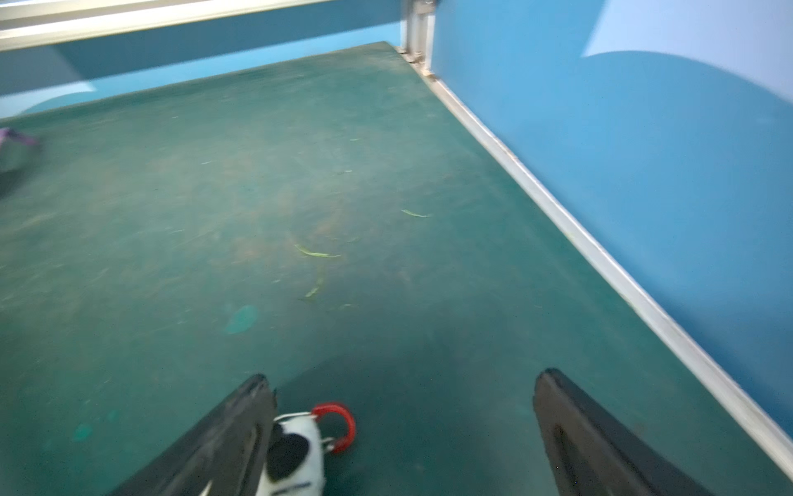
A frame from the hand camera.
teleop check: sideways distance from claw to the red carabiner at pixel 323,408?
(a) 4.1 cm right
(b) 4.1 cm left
b
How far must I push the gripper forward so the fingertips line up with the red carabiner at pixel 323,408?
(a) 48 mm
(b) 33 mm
b
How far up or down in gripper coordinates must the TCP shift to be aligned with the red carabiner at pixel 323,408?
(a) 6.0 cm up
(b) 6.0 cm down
b
